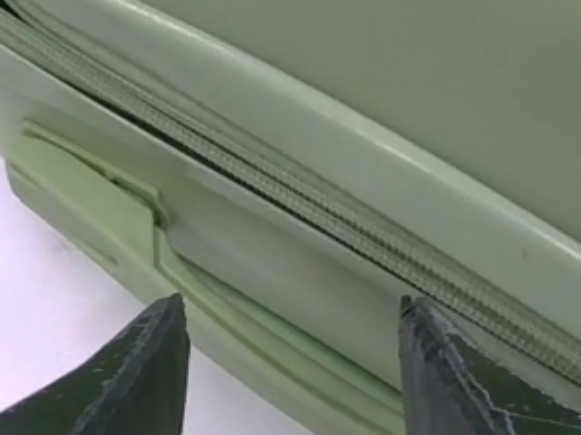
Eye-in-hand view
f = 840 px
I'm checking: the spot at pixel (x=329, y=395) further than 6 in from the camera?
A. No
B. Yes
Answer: B
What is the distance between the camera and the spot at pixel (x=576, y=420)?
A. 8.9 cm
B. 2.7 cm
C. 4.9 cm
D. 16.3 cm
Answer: A
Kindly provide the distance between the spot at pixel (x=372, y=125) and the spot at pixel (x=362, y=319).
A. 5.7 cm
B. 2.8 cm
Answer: A
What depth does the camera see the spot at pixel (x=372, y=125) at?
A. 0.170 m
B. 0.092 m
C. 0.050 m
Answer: A
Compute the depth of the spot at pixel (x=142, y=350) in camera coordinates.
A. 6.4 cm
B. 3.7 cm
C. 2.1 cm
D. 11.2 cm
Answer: D
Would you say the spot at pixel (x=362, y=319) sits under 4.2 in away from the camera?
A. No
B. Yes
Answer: A
